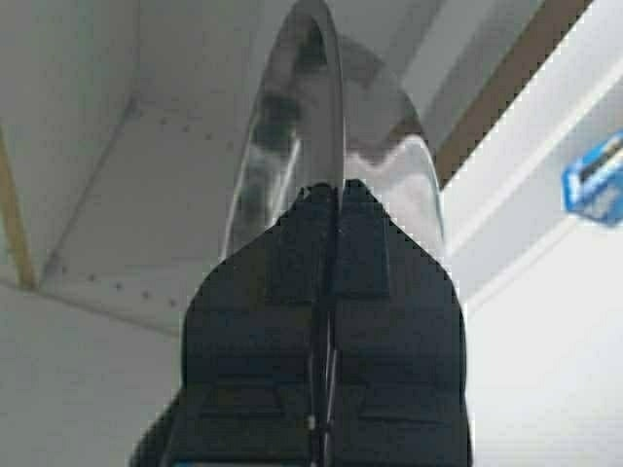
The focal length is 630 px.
Please determine whether the spot at pixel (566, 217) is closer to the camera than the spot at pixel (576, 203). Return a boolean. False
Report the point-to-point distance between the spot at pixel (566, 217) and the spot at pixel (596, 194). [centimeters] Reply in plain English. Measured in 3D, the distance from the spot at pixel (566, 217) to the spot at pixel (596, 194) is 17.0 cm.
Is the camera more than 90 cm away from the spot at pixel (596, 194)? Return a boolean. False
